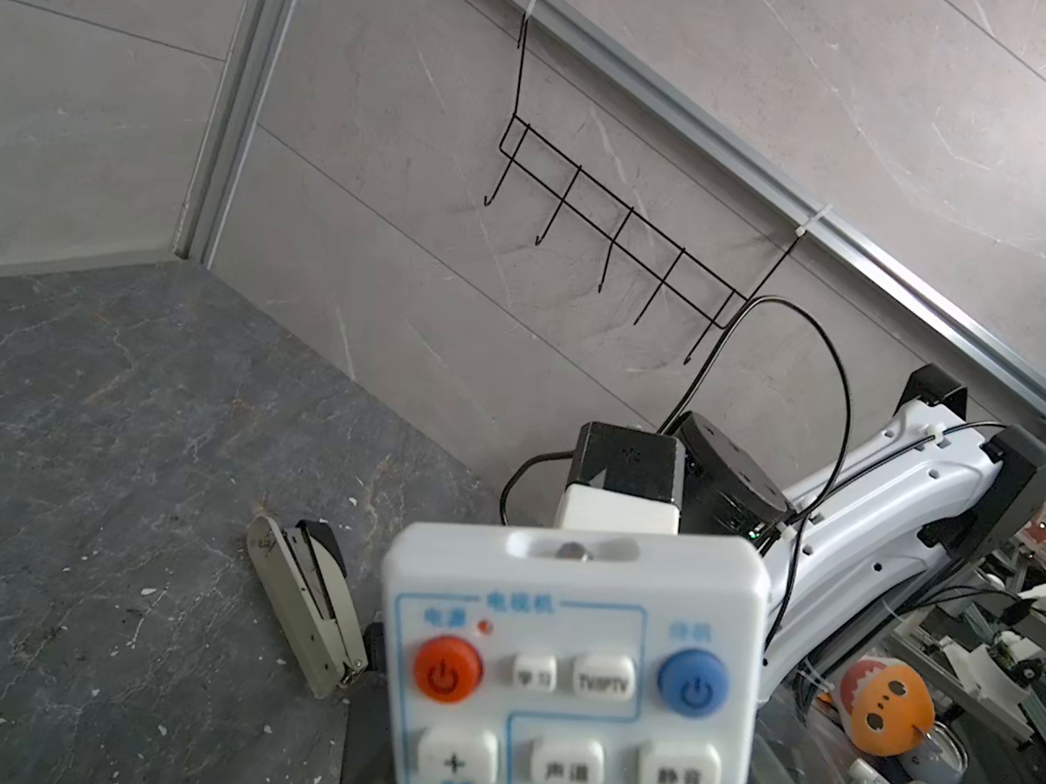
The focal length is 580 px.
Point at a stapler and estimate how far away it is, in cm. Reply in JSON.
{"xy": [297, 558], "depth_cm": 48.6}
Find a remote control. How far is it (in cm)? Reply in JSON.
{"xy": [574, 648], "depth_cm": 7.0}
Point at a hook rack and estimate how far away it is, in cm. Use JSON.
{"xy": [528, 132], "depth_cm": 68.5}
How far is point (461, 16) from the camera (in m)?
0.660
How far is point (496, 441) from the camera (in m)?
0.828
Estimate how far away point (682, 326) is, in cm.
72.0
